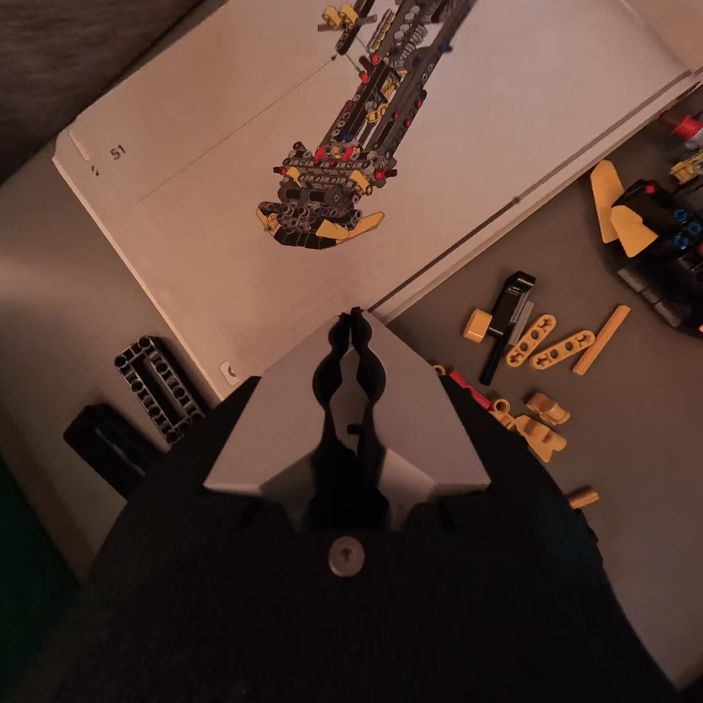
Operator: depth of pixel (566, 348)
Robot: about 14.5 cm
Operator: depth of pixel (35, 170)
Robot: about 16.8 cm
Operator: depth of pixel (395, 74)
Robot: about 15.1 cm
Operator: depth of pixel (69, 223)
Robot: about 16.6 cm
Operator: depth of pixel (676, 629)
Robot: about 13.7 cm
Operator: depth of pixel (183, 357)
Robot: about 15.9 cm
